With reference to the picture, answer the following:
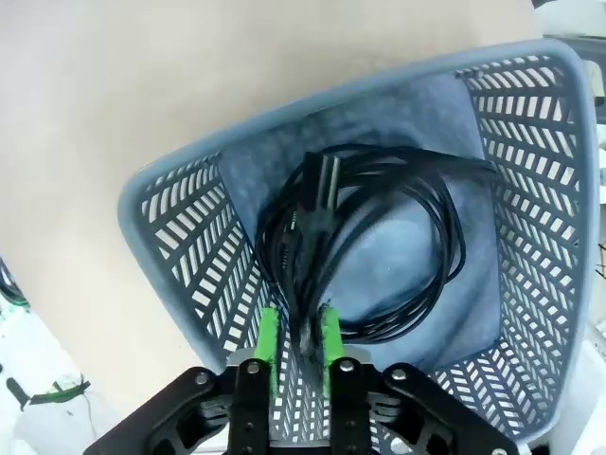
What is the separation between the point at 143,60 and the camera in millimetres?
217

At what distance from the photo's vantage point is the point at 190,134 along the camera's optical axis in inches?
9.52

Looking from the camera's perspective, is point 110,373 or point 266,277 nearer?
point 266,277

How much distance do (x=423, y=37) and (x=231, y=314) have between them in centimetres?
23.1

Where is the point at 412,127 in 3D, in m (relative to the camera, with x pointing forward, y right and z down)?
(0.233, 0.080, -0.078)

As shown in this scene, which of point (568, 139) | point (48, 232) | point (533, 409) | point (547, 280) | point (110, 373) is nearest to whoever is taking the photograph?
point (568, 139)

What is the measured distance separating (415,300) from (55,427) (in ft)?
9.335

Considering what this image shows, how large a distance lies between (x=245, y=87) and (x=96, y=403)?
2.209 meters

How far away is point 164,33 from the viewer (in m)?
0.210

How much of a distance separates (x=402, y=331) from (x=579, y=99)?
0.231 m

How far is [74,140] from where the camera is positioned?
242 mm

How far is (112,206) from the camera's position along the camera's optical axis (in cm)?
26.6

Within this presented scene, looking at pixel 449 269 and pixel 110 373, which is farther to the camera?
pixel 110 373

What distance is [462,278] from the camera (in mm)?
284

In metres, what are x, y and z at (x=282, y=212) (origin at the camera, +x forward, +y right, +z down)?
(0.250, -0.015, -0.016)

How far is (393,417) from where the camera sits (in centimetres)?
9.9

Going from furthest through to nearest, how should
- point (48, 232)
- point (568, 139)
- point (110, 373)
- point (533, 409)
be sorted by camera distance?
1. point (110, 373)
2. point (48, 232)
3. point (533, 409)
4. point (568, 139)

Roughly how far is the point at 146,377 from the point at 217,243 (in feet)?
0.831

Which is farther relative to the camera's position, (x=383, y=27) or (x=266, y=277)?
(x=266, y=277)

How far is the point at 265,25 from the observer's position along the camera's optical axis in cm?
20.9

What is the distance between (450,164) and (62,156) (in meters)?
0.324

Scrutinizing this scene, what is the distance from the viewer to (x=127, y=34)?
0.208 meters

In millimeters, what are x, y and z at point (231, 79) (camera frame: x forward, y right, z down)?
(225, -51, -112)
